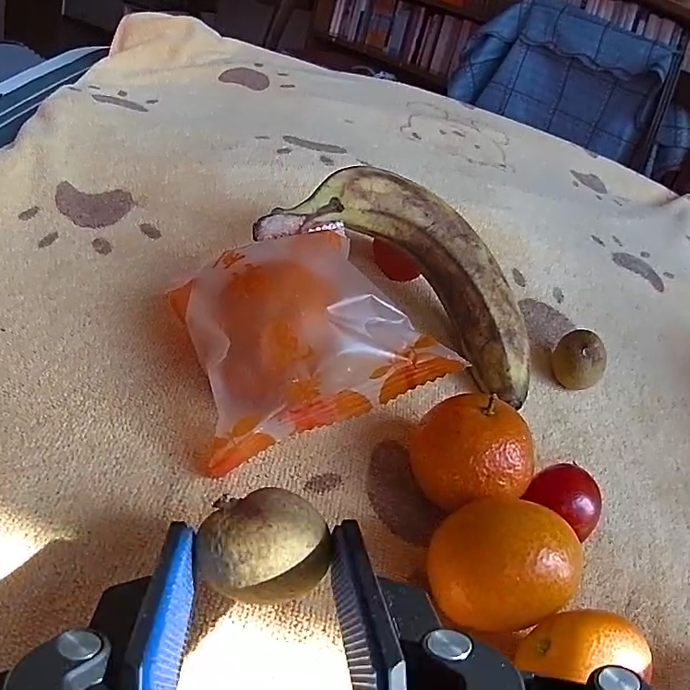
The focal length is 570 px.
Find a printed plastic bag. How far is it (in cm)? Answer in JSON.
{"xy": [296, 339], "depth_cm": 15.9}
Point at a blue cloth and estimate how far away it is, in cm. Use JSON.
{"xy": [547, 65], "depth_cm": 112.6}
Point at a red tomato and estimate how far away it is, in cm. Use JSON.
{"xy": [563, 485], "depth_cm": 15.9}
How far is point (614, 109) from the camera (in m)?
1.034
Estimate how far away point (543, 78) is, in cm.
115.0
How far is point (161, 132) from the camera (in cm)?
32.3
